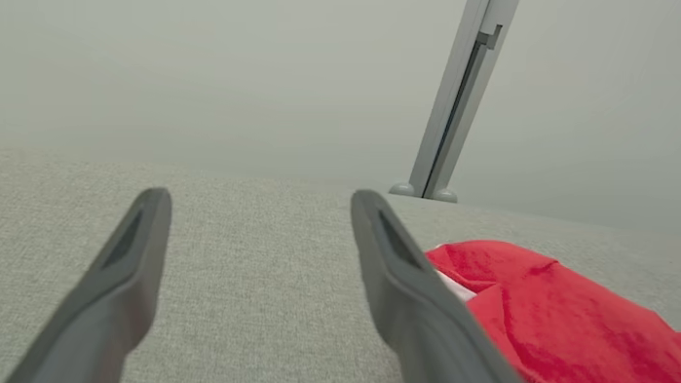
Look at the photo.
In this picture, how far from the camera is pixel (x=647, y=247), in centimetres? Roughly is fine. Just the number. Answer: 49
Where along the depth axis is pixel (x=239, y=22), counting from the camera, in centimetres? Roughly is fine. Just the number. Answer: 64
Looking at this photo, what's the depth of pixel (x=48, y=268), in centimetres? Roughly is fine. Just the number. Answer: 27
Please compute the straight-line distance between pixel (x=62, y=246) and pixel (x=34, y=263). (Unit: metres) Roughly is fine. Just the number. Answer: 0.02
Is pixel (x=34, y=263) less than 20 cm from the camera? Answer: no
